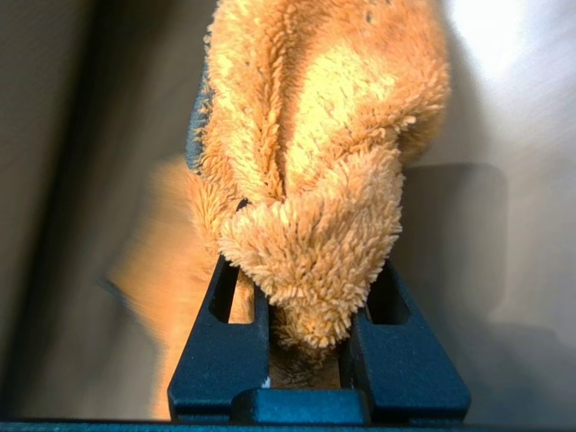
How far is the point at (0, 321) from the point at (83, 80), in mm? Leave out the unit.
140

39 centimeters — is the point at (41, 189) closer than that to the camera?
Yes.

